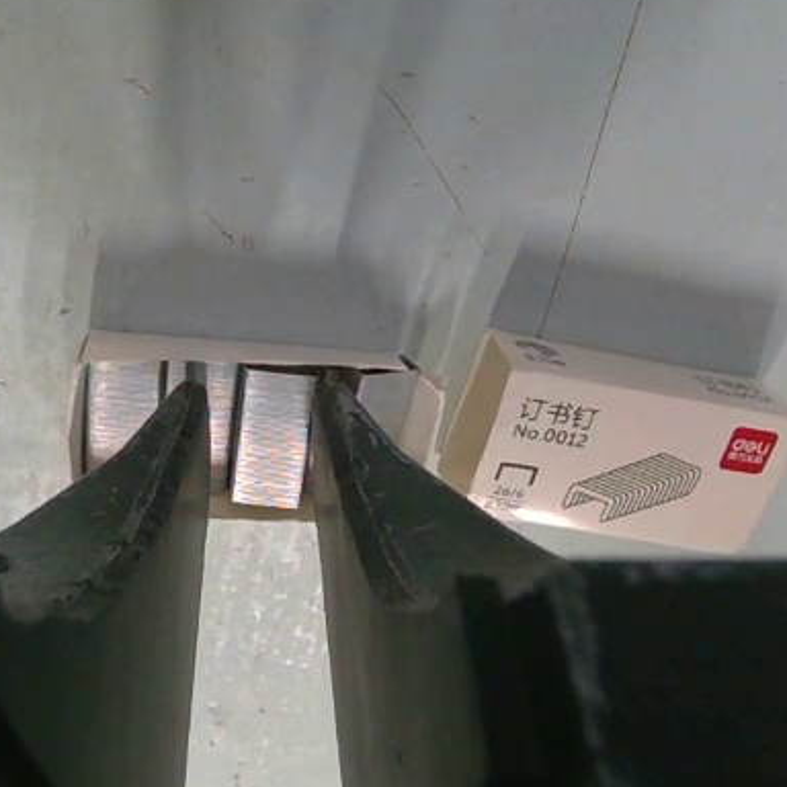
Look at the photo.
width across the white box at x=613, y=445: 1.2 in
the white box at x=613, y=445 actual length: 2.3 in
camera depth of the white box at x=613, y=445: 5.8 in
